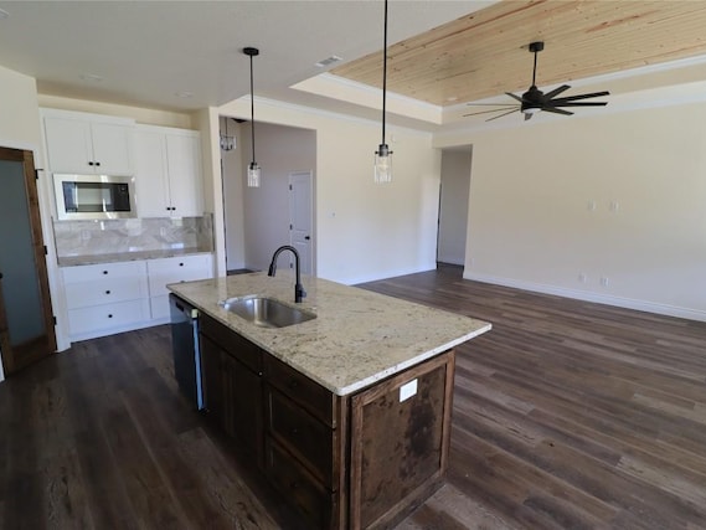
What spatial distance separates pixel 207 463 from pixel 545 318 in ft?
14.8

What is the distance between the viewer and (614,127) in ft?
18.2

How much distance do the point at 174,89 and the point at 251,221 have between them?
4.02 metres

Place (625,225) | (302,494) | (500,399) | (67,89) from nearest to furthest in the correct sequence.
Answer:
1. (302,494)
2. (500,399)
3. (67,89)
4. (625,225)

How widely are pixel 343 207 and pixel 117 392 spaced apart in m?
4.36

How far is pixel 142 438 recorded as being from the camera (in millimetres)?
2451

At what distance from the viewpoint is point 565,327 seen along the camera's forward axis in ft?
15.8

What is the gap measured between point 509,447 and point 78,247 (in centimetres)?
484

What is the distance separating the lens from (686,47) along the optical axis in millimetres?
4090

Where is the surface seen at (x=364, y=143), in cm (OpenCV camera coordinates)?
(18, -213, 659)

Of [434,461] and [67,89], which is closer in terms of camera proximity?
[434,461]

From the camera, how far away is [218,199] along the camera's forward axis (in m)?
4.80

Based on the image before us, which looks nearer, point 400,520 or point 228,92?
point 400,520

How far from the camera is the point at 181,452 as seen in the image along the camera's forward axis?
7.67ft

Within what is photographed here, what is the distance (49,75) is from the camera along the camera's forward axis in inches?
131

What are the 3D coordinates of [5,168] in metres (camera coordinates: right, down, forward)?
(-3.08, -0.86, 3.20)

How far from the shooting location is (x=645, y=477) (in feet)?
7.42

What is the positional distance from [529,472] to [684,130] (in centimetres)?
519

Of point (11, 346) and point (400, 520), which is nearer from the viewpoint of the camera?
point (400, 520)

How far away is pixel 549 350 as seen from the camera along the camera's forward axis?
406 centimetres

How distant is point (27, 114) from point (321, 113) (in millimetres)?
3630

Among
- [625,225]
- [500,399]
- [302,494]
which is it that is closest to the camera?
[302,494]

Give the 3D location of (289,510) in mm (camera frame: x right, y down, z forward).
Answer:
(-330, 1269, 1931)
